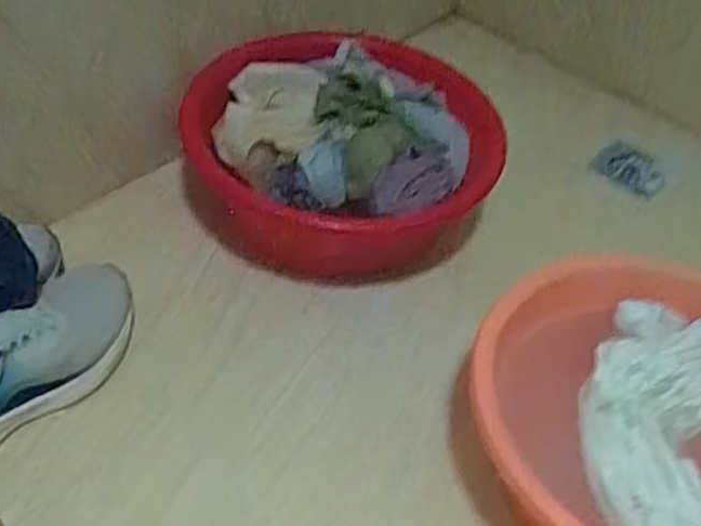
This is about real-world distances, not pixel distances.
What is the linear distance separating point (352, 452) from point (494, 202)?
18.91 inches

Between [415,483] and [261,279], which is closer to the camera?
[415,483]

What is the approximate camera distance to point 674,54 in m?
1.068

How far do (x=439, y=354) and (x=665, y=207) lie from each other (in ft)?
1.509

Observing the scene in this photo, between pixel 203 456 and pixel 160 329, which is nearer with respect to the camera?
pixel 203 456

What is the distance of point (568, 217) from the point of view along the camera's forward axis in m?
1.103

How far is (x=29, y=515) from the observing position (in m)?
0.661

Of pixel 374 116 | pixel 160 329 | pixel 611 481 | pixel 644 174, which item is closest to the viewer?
pixel 611 481

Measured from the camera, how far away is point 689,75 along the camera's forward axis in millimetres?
1067

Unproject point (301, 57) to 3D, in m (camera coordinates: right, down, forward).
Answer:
(-0.063, -0.264, 0.994)

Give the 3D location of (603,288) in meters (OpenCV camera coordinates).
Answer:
(0.246, 0.025, 0.763)

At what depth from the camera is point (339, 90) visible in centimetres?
91.4

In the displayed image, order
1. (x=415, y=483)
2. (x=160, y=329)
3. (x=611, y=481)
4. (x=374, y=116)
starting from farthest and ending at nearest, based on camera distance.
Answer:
(x=374, y=116) → (x=160, y=329) → (x=415, y=483) → (x=611, y=481)

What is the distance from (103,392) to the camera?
0.759m

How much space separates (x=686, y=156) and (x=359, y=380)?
1.903ft

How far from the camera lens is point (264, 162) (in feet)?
2.927

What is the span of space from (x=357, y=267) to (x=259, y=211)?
0.143 meters

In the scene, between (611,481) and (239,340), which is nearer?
(611,481)

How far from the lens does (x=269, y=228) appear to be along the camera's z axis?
0.842 metres

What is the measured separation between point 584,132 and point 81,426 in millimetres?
786

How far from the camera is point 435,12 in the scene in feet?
3.853

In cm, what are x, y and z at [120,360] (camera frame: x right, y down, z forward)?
(-23.4, 9.9, 78.0)

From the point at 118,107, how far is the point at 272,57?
222mm
